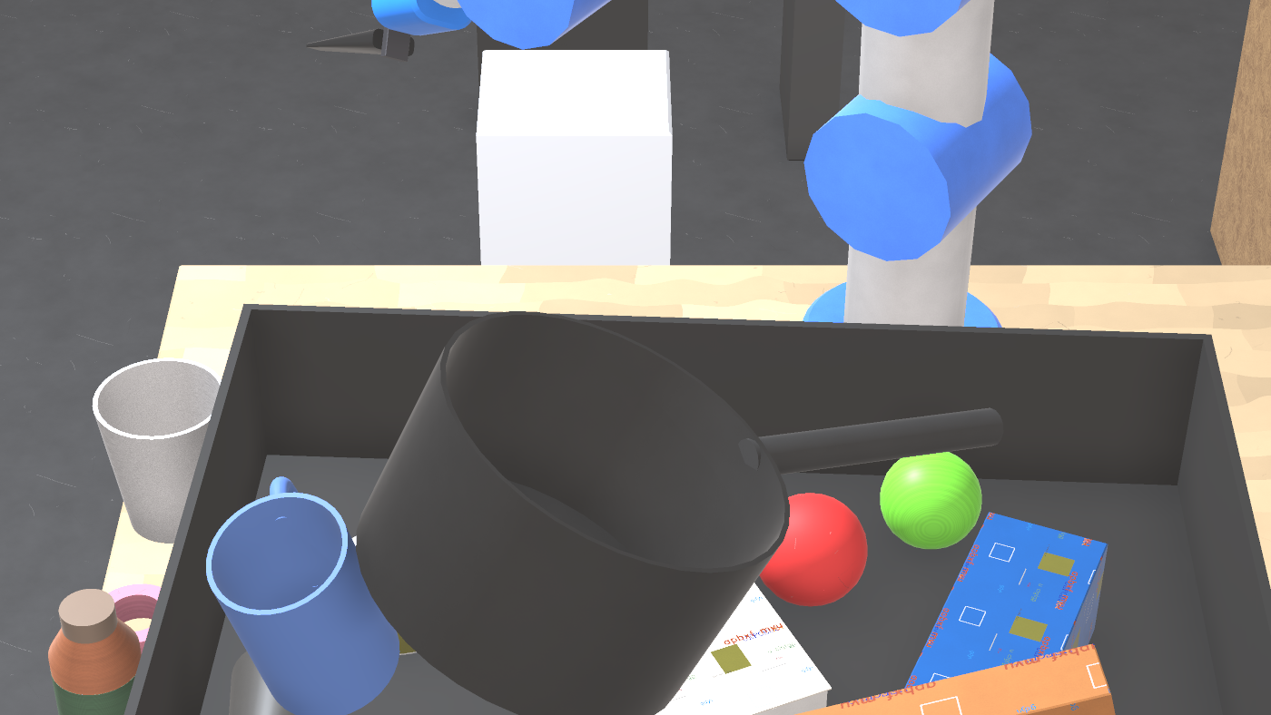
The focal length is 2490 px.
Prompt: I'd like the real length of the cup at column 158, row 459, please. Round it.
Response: 0.1 m

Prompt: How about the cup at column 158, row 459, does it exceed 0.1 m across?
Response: no

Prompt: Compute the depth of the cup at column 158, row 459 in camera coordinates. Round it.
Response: 1.5 m

